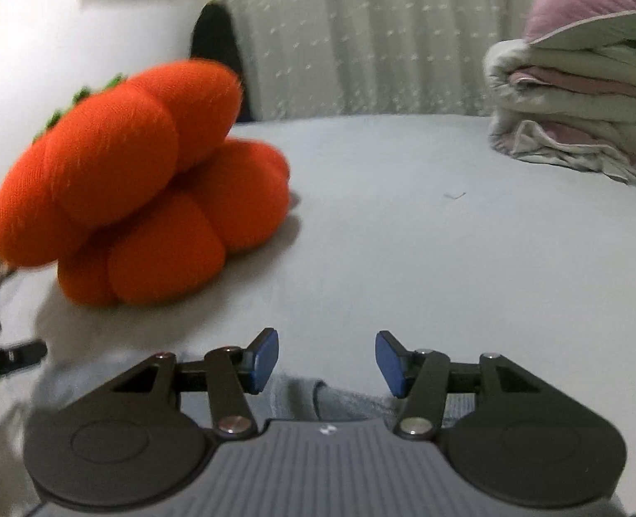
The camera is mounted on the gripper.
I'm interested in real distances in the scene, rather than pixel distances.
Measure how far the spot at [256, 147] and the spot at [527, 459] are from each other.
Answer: Estimated: 0.395 m.
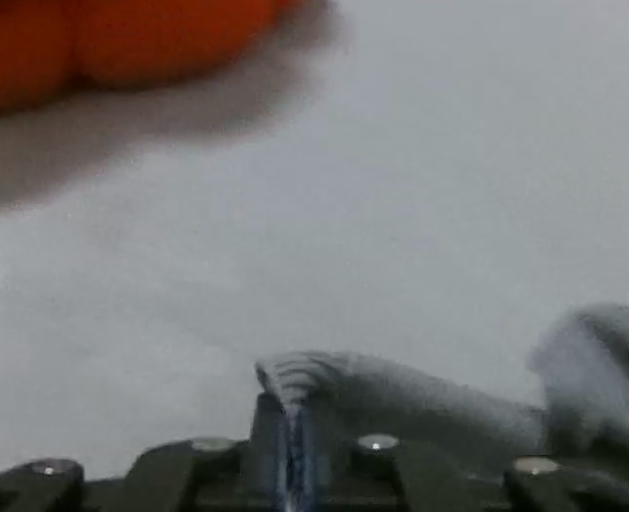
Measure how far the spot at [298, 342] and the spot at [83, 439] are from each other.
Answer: Estimated: 0.075 m.
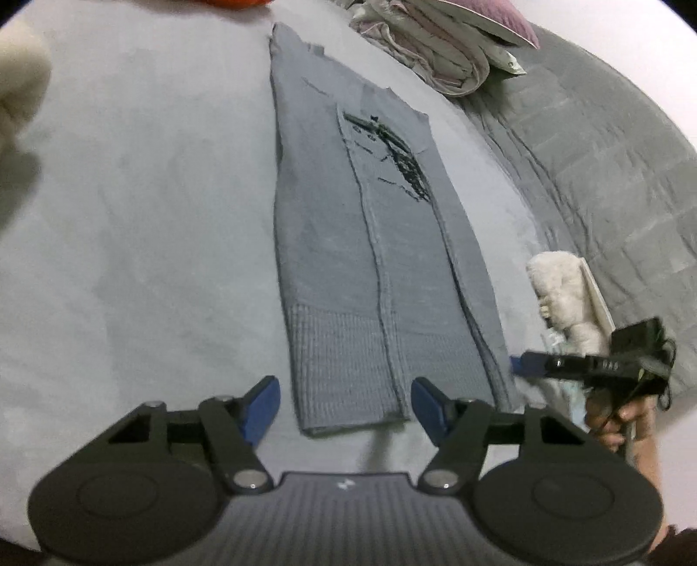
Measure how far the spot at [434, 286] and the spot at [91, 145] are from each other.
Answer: Estimated: 0.274 m.
